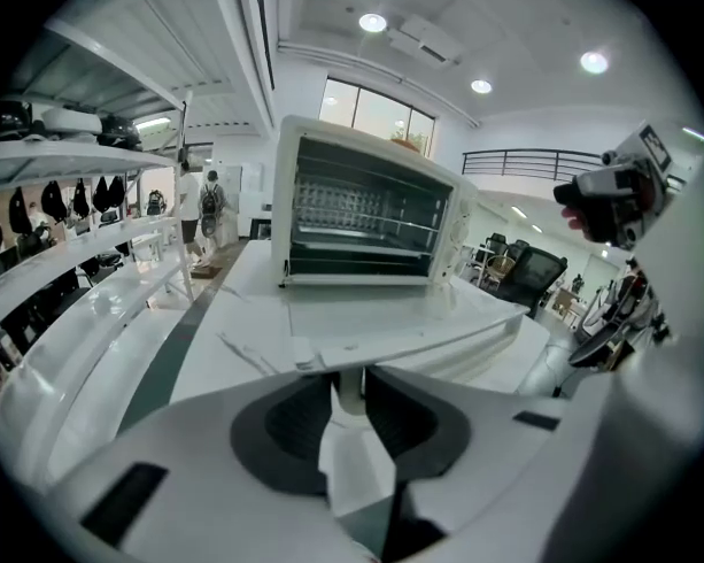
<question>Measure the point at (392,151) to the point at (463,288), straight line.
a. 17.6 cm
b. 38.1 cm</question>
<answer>b</answer>
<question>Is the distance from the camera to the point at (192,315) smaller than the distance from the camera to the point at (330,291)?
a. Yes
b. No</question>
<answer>b</answer>
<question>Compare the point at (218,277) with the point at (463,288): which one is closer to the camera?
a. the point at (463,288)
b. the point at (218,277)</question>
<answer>a</answer>
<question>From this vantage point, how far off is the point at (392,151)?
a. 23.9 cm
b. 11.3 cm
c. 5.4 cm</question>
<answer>a</answer>
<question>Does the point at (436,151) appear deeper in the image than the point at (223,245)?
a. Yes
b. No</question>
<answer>a</answer>
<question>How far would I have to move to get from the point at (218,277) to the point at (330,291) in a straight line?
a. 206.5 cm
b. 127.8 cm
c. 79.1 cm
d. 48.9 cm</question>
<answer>a</answer>
